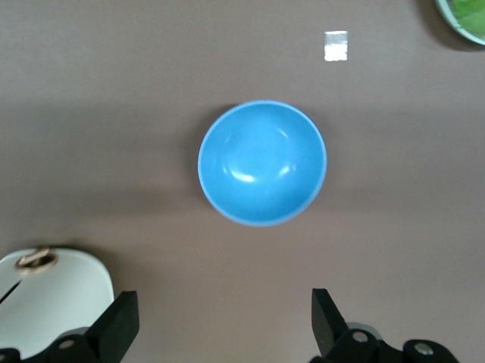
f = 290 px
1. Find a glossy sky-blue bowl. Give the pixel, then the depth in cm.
261,162, 35 cm
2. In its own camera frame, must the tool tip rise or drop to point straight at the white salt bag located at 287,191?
Not in frame.
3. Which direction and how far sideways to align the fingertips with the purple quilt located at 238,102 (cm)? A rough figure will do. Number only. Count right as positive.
Not in view.
